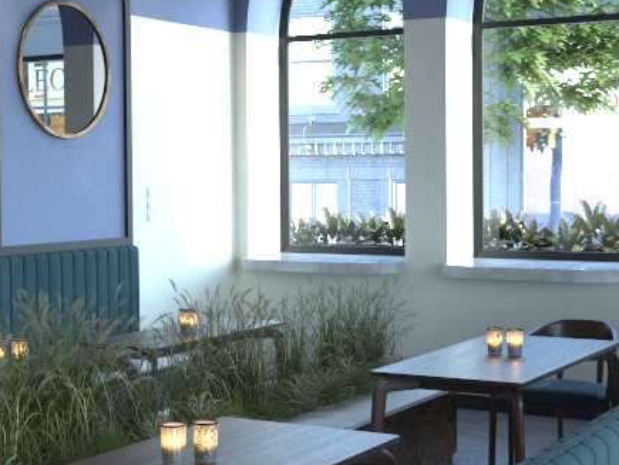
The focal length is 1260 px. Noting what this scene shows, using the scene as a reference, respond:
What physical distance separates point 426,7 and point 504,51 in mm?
688

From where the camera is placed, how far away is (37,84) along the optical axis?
24.8 ft

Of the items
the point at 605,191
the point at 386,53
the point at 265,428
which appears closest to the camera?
the point at 265,428

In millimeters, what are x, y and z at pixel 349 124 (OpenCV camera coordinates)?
(302, -822, 9569)

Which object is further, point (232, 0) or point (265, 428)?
point (232, 0)

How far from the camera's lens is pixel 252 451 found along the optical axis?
393cm

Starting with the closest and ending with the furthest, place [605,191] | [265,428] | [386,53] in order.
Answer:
1. [265,428]
2. [605,191]
3. [386,53]

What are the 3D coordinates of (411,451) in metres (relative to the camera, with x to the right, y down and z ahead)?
(0.52, 1.11, 6.42)

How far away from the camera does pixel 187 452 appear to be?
154 inches

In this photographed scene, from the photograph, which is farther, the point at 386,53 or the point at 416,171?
the point at 386,53

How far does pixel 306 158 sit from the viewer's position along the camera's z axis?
977cm

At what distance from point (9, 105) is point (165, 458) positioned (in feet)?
13.5

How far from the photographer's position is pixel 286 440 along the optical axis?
409cm

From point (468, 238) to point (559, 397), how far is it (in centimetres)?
255

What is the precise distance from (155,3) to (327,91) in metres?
1.67

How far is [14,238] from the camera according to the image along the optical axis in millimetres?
7433

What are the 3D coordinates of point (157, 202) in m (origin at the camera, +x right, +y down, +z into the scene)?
(-1.05, -0.21, 8.65)

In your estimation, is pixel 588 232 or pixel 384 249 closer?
pixel 588 232

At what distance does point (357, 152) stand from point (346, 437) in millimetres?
5564

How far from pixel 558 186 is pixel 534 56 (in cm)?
93

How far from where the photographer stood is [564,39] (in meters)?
8.72

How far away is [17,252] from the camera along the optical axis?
7420mm

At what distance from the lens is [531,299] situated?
8399 mm
